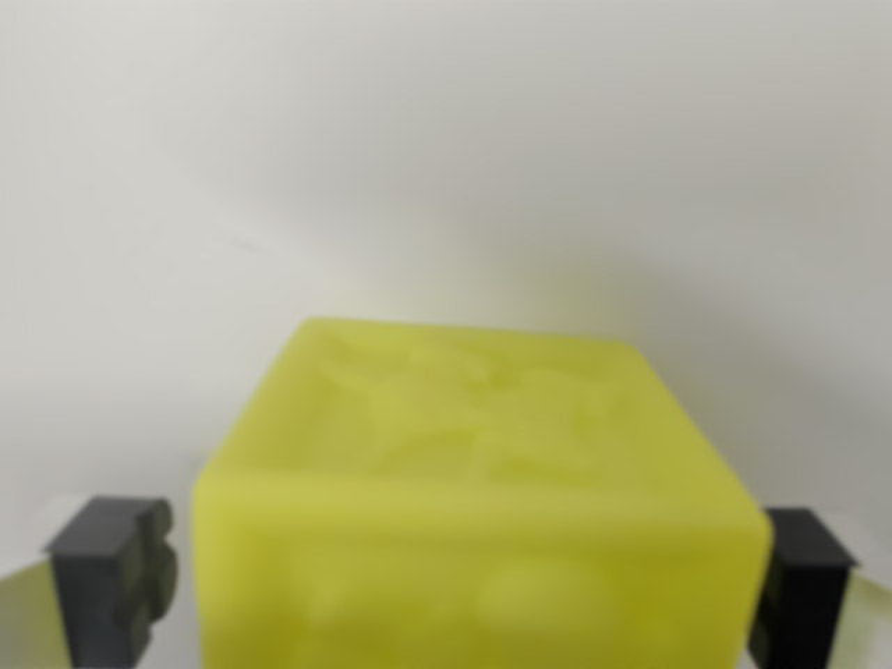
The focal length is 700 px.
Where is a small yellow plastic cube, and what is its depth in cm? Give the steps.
Pixel: (425, 498)
Endpoints: (195, 494), (746, 494)
Size in the image = 746 − 195 = 551 px
Actual size ≈ 5.5 cm
Depth = focal length × actual size / size in the image = 700 × 5.5 / 551 = 7.0 cm
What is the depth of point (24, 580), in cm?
8.2
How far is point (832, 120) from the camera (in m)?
0.11
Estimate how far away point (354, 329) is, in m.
0.11
